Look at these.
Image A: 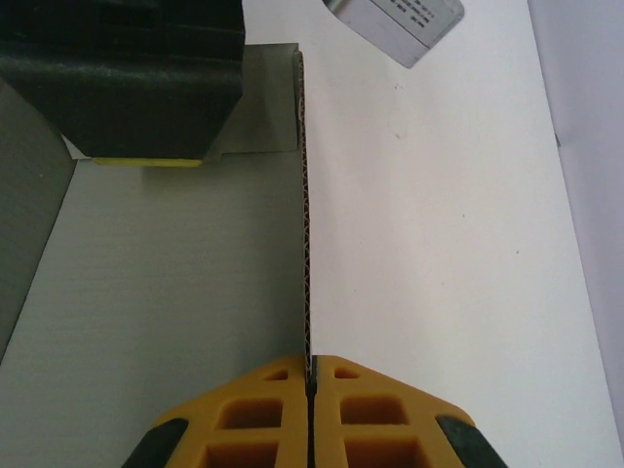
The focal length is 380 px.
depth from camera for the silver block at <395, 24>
108 millimeters
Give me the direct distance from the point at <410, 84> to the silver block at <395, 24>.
189 millimeters
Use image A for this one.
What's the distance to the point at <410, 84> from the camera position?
283 millimeters
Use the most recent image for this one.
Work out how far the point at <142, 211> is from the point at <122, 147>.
84 millimeters
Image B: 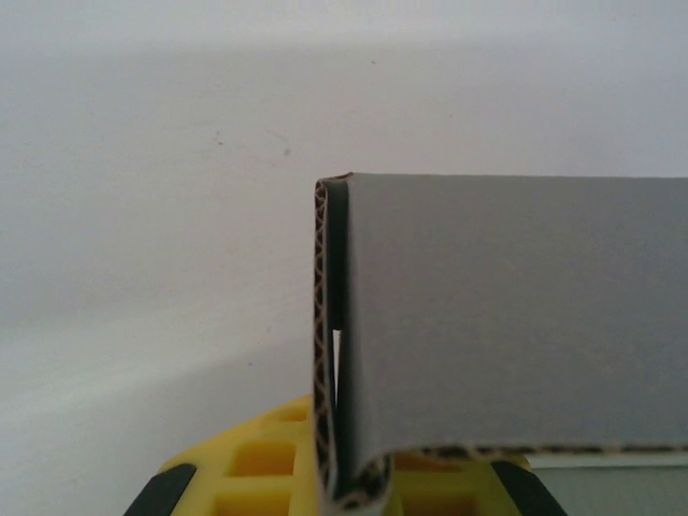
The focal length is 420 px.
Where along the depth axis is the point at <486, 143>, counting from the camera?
278 millimeters
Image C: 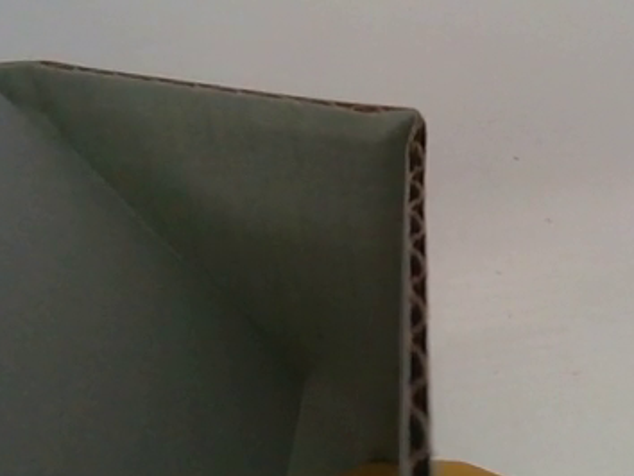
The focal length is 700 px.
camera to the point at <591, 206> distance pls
242 millimeters
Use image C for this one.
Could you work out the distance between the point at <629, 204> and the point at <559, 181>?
28 millimeters
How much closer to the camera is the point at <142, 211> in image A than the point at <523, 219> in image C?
64 millimeters
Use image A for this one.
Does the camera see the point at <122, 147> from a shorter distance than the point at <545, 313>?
Yes
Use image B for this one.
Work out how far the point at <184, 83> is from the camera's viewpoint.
226 millimeters
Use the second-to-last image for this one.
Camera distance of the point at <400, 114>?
262 millimeters
